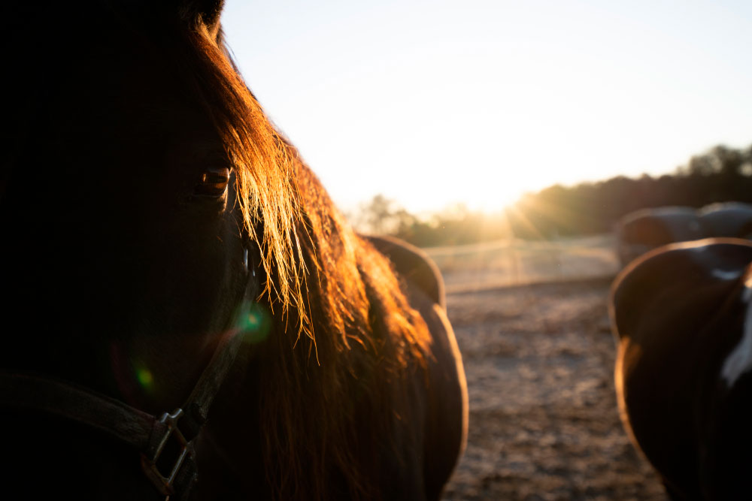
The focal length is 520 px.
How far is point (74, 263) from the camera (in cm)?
35.9
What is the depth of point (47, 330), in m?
0.351
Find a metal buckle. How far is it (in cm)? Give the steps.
Pixel: (181, 457)
Edge pixels: (159, 492), (178, 408)
Span in the image = sqrt((178 - 159)^2 + (492 - 408)^2) = 86 px
True span: about 6.5 cm
Depth = focal length * true span / span in the image = 520 * 6.5 / 86 = 39.3 cm
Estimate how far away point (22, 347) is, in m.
0.347
